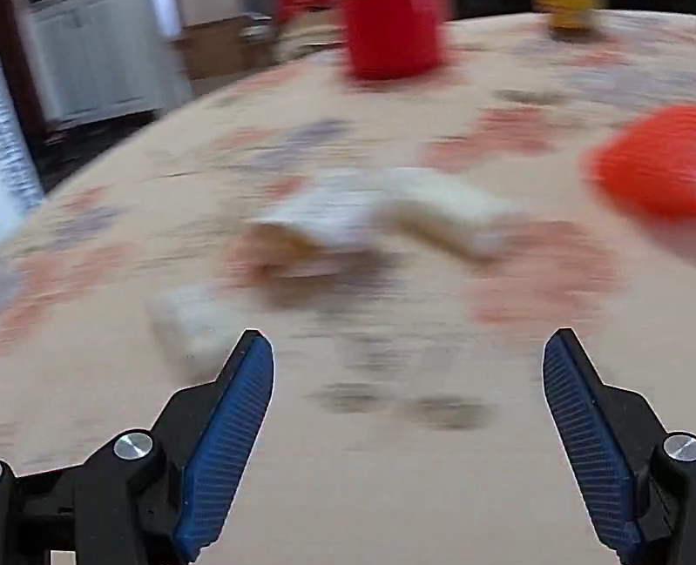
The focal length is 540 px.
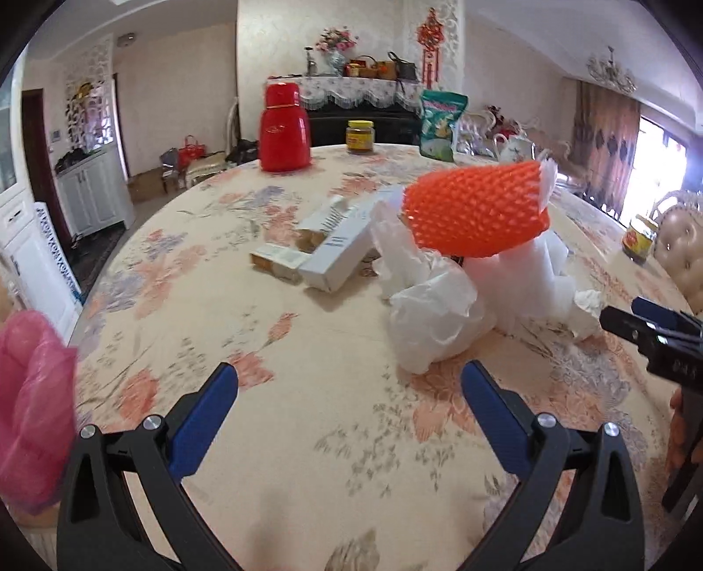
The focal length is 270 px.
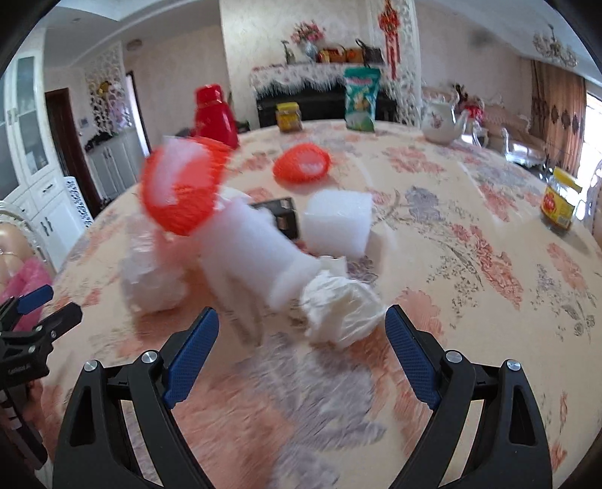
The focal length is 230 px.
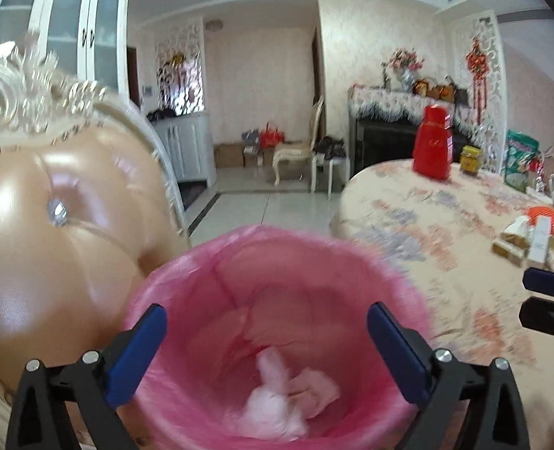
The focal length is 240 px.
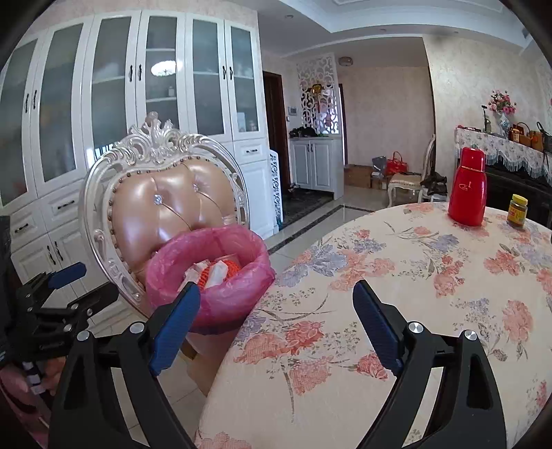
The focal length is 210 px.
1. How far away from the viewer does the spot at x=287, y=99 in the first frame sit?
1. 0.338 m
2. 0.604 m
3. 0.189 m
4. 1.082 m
2
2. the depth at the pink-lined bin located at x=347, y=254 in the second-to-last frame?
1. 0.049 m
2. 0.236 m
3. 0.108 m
2
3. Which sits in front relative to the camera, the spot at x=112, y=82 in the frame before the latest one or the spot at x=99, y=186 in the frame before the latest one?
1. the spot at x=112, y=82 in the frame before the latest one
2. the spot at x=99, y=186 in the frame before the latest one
2
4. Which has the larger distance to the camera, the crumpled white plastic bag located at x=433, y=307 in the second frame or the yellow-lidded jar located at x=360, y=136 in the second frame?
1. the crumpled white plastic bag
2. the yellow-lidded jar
2
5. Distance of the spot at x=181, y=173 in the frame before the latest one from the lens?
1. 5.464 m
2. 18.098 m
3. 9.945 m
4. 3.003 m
4
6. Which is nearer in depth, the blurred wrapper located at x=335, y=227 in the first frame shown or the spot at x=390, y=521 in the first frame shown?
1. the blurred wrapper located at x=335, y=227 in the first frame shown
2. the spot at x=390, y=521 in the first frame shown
2
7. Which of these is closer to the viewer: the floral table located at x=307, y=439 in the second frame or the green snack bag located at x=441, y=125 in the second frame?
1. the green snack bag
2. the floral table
2
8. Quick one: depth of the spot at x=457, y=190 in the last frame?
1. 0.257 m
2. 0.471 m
2
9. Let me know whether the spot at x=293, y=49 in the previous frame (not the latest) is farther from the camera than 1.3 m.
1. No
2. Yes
2
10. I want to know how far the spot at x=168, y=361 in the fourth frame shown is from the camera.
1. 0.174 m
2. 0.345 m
1
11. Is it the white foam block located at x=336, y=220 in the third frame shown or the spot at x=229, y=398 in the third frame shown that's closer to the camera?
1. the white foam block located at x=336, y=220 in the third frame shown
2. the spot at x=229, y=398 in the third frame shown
2
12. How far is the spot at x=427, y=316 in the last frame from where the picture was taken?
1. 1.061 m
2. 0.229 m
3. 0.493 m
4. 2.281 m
2
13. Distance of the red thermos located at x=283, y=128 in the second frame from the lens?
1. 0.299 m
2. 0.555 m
2
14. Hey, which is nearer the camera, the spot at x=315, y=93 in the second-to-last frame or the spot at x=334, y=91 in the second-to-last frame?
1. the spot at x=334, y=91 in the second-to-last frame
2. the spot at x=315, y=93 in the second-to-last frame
1
